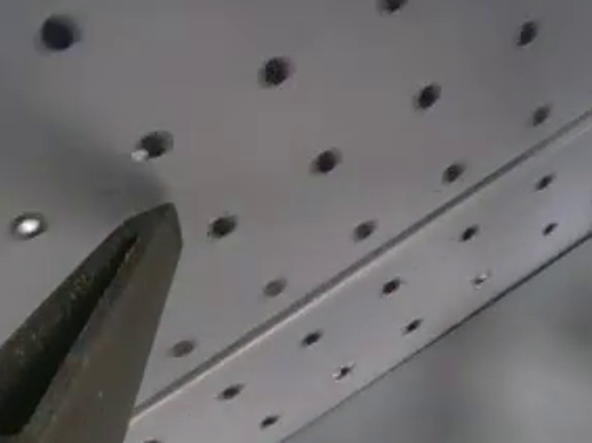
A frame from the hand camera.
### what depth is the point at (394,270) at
17.4 centimeters

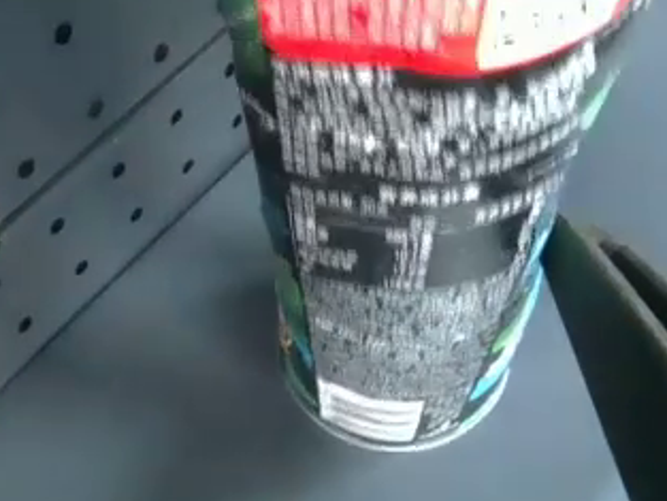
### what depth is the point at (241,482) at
19.5 centimeters

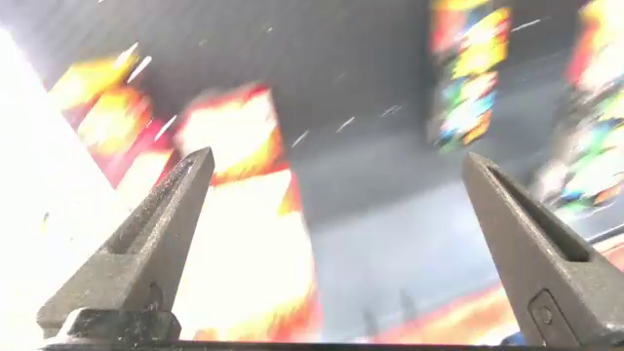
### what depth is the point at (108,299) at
6.4 centimeters

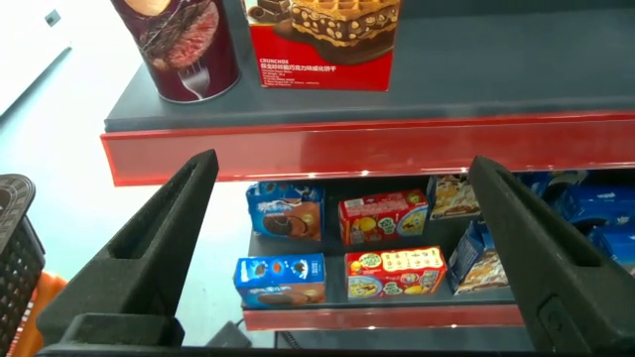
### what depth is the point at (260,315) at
50.7 centimeters

